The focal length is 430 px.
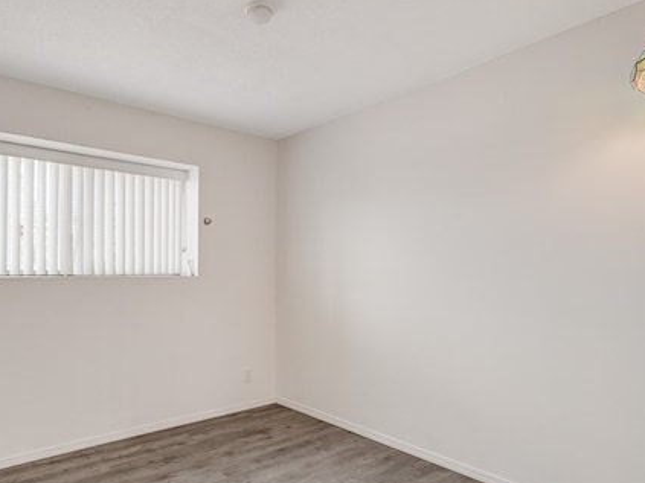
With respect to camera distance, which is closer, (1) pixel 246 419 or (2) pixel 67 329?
(2) pixel 67 329

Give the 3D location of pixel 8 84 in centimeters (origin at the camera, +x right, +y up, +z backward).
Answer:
(-213, 106, -274)

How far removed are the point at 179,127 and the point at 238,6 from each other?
1.67 meters

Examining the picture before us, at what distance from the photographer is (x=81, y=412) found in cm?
293

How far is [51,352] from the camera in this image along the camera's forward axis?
282 centimetres

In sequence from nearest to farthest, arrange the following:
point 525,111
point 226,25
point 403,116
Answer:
point 226,25
point 525,111
point 403,116

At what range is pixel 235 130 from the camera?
4.08 m

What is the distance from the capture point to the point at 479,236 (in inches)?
116

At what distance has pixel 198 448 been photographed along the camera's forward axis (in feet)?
10.0

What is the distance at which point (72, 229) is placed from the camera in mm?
3073

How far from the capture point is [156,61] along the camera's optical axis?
2698mm

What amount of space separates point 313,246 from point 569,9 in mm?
2367

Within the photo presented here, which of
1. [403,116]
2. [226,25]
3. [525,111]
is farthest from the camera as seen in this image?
[403,116]

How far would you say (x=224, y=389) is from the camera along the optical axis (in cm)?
385

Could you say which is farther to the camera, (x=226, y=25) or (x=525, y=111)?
(x=525, y=111)

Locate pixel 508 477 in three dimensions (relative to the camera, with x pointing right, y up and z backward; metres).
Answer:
(1.11, -1.44, -2.72)

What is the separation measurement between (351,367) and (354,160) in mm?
1733

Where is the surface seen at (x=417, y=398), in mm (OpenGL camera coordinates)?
(662, -1143, -3186)

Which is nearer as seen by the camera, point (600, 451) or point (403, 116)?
point (600, 451)

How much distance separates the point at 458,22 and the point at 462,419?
7.85ft

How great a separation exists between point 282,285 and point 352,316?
921 millimetres

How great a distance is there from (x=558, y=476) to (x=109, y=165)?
3.67 meters

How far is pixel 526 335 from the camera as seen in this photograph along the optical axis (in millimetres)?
2712
